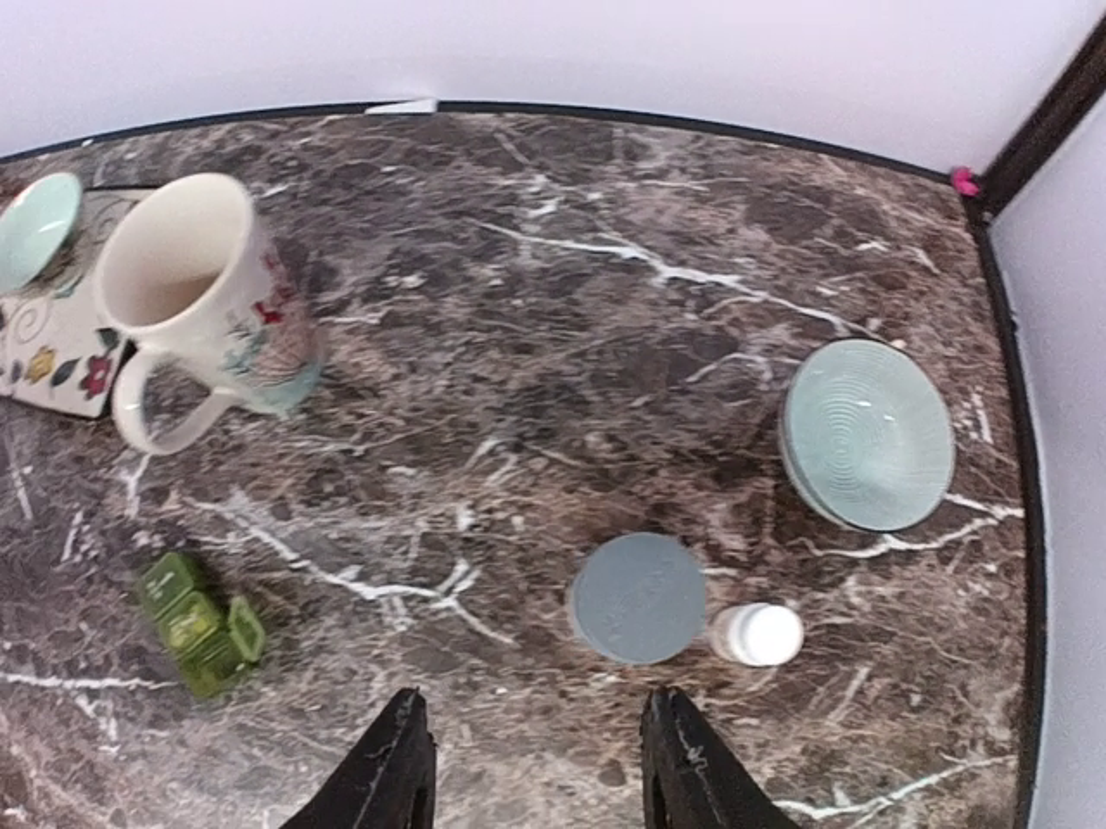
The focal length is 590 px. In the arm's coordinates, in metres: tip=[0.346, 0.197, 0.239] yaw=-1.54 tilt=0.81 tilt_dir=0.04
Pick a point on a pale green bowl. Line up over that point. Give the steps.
Pale green bowl: pixel (866, 427)
Where the gripper would land: (543, 657)
Gap right in the image ≈ 0.195 m
Gap up in the image ≈ 0.121 m
Image right, in the arm's axes = (cos(yaw), sin(yaw)) = (cos(-1.54), sin(-1.54)) = (0.031, -1.000)
Image up, in the arm's axes = (-sin(yaw), cos(yaw)) = (1.000, 0.031)
Move = gap right · image right + gap up · image up = 0.195 · (0.031, -1.000) + 0.121 · (1.000, 0.031) = (0.127, -0.191) m
New position = tip + move = (0.346, 0.197) + (0.127, -0.191) = (0.473, 0.006) m
Distance to move = √(0.127² + (-0.191)²) = 0.229 m
Lined up already (within 0.02 m)? 0.229 ≥ 0.02, so no
